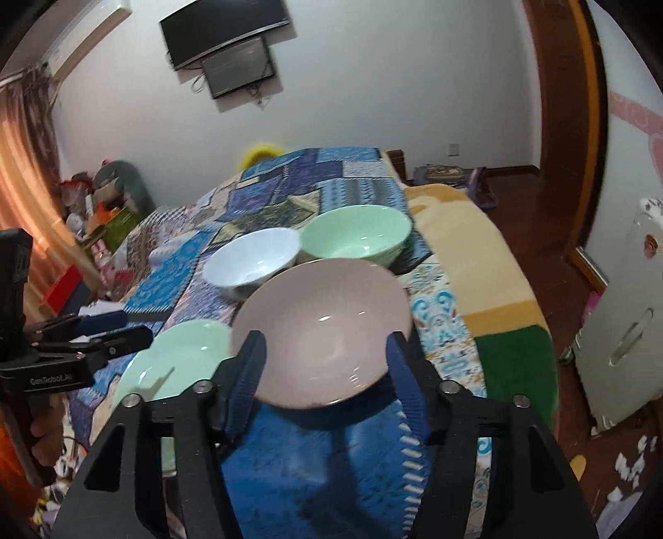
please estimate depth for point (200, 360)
Roughly 25.1 centimeters from the viewpoint.
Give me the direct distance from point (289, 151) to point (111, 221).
approx 123.2 centimeters
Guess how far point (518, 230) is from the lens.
It's roughly 110.0 centimeters from the lens.
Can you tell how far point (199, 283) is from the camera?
39.3 centimeters.
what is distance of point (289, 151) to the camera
143.8 centimeters.
